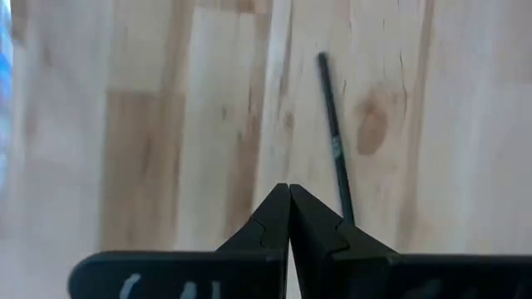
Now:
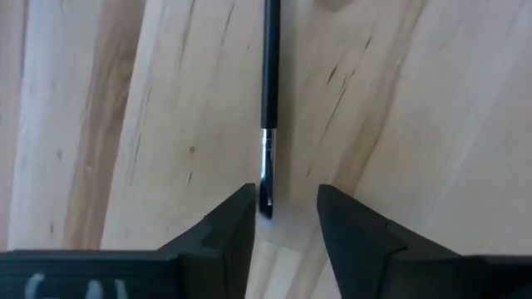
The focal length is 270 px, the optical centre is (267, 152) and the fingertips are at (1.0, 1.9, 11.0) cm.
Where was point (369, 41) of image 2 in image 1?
[394, 167]
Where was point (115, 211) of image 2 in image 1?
out of view
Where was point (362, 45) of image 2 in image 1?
[391, 170]
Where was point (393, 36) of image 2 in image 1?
[406, 162]
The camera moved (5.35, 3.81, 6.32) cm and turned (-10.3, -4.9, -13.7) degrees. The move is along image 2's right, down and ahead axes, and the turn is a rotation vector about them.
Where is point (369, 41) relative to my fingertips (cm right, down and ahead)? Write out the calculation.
Same point in image 1: (394, 167)
Lens distortion: small
Without the rotation = (394, 167) rotated by (10.3, 4.9, 13.7) degrees = (421, 152)
Parallax in y = 152 − 41 = 111 px
Pixels from centre = 152 − 152 = 0 px
Depth = (focal length × move down − pixels from centre × move ahead) / parallax = (270 × 3.81 − 0 × 6.32) / 111 = (1028.7 − 0) / 111 = 1028.7 / 111 = 9.3 cm
Right of the camera = (x − centre x) × depth / focal length = (369 − 267) × 9.3 / 270 = 3.5 cm
Down from the camera = (y − centre y) × depth / focal length = (41 − 152) × 9.3 / 270 = -3.8 cm
From the fingertips = (right, down, depth) − fingertips = (3.5, -3.8, 9.3) − (1.0, 1.9, 11.0) = (2.5, -5.7, -1.7) cm
Is that point where the fingertips would close? no
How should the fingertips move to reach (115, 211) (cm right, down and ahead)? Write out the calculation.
Same point in image 1: out of view, so can't triangulate
Estimated depth ≈ 11.5 cm
Right of the camera = (x − centre x) × depth / focal length = (115 − 267) × 11.5 / 270 = -6.5 cm
Down from the camera = (y − centre y) × depth / focal length = (211 − 152) × 11.5 / 270 = 2.5 cm
From the fingertips = (right, down, depth) − fingertips = (-6.5, 2.5, 11.5) − (1.0, 1.9, 11.0) = (-7.5, 0.6, 0.5) cm
Is that point where the fingertips would close? no
